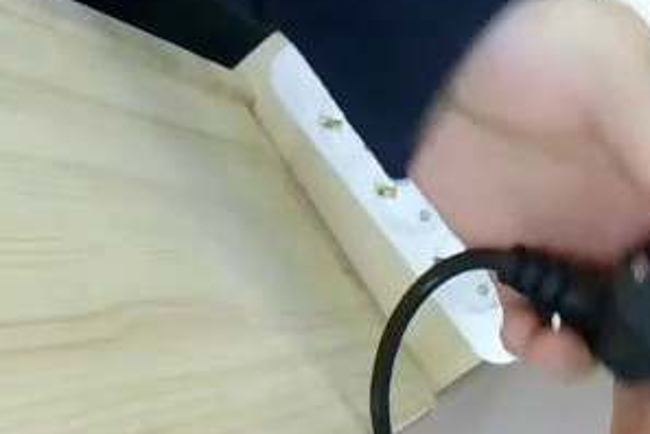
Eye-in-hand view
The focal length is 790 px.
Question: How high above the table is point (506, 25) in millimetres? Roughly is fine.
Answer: 228 mm

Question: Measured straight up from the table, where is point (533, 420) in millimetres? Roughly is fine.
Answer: 0 mm

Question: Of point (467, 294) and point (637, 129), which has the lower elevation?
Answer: Point (467, 294)

